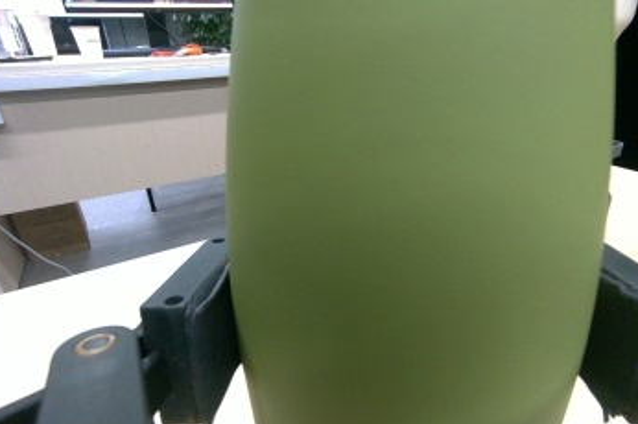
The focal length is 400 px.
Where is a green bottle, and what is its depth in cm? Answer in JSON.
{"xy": [421, 141], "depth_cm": 5.1}
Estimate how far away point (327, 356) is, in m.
0.063
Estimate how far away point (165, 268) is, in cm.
36.4
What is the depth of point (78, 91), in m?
1.163
